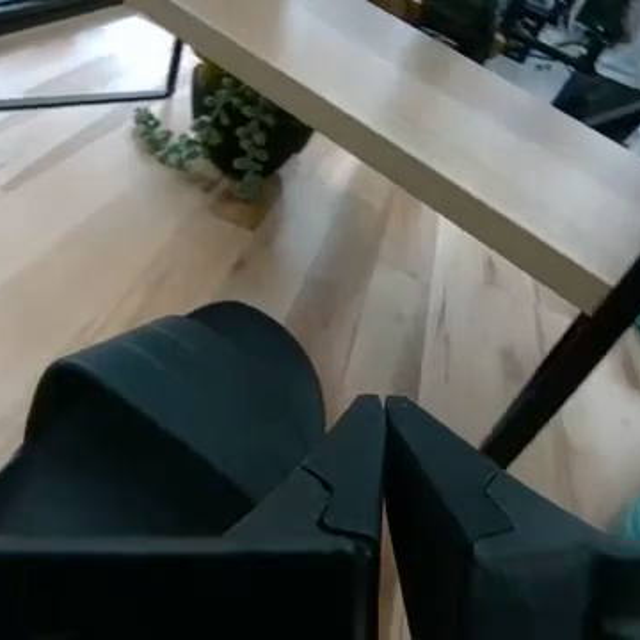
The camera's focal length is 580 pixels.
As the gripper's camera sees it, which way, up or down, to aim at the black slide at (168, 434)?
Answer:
down
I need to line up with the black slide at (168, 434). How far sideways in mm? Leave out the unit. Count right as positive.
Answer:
-65
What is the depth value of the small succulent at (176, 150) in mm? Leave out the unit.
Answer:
426
